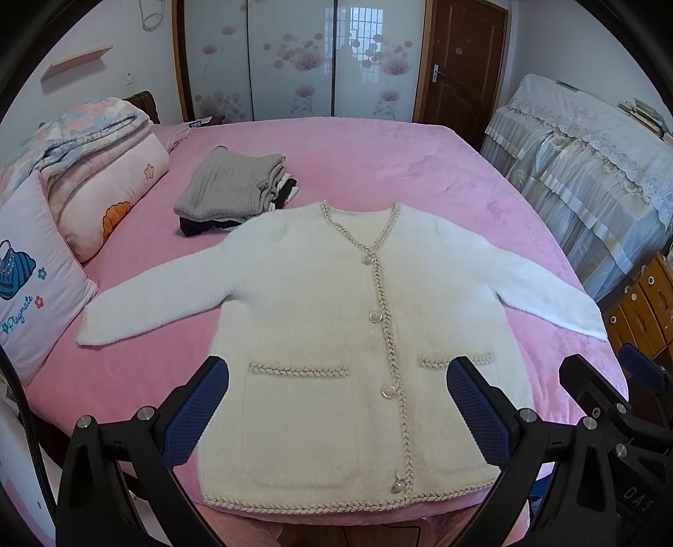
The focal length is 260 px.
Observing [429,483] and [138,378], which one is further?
[138,378]

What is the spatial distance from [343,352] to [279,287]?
167mm

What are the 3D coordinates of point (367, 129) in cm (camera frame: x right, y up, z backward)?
(17.0, 82.2, -117.5)

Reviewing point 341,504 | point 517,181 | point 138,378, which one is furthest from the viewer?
point 517,181

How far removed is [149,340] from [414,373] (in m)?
0.46

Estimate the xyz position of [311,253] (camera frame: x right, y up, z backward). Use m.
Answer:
(-0.046, 0.065, -0.517)

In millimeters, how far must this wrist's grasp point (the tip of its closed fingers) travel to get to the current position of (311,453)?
241

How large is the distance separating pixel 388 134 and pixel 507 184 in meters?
0.64

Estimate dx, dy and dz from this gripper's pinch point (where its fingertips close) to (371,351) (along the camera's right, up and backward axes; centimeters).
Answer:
(5.6, -6.5, -25.6)

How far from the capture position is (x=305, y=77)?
1.57 meters

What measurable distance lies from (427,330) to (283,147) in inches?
37.34

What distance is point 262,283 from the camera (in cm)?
46.1

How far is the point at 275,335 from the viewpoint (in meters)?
0.40

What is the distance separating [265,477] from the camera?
0.26 meters

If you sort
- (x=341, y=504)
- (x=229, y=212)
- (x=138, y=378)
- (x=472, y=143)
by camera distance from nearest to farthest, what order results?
1. (x=341, y=504)
2. (x=138, y=378)
3. (x=229, y=212)
4. (x=472, y=143)

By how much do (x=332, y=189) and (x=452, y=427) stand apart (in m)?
0.66

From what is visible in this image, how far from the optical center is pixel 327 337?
400 millimetres

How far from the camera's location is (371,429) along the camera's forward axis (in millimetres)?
306

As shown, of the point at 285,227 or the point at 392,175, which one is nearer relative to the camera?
the point at 285,227

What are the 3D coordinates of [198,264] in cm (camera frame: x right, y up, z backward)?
(-28.6, 4.4, -49.0)

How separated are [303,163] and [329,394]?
79.4 cm

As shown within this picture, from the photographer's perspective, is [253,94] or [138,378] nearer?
[138,378]

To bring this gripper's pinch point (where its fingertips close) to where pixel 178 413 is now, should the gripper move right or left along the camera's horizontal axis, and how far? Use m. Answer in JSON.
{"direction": "left", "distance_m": 0.052}

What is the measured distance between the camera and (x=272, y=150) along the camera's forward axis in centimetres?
96.3

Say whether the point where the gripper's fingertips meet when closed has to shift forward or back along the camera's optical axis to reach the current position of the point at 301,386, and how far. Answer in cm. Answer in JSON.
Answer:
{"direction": "forward", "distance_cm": 21.5}

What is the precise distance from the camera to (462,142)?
1.13 meters

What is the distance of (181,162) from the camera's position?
944 millimetres
